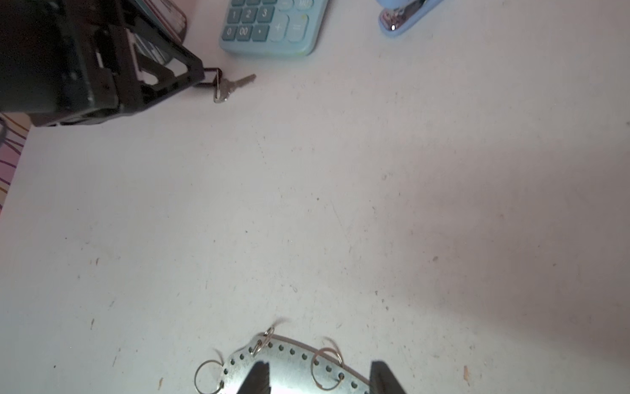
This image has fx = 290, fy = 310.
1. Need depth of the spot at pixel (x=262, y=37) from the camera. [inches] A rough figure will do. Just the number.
11
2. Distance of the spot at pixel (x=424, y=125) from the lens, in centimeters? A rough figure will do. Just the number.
21
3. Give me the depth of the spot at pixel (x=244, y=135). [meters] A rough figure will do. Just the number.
0.28
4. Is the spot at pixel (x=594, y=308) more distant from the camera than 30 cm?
No.
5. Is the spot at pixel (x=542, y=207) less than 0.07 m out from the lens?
No.
